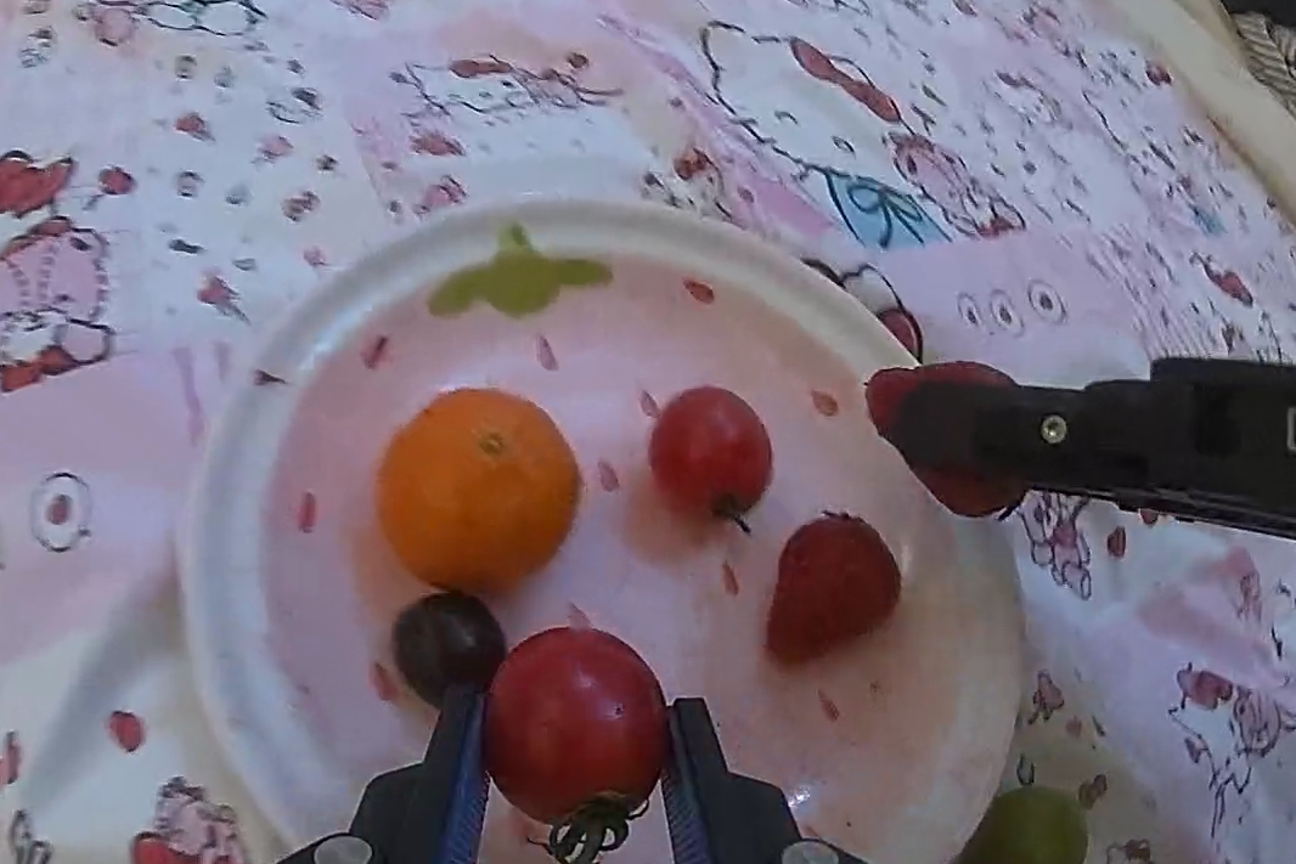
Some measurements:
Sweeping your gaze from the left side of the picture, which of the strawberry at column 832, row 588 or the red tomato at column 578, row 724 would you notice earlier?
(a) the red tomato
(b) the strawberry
a

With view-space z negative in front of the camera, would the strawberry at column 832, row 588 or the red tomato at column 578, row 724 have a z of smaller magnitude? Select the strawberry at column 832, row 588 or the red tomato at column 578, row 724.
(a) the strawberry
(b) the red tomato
b

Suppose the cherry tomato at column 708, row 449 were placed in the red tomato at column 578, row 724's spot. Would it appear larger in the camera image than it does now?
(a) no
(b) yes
b

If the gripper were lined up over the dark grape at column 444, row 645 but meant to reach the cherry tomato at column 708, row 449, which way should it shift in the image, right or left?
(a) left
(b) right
b

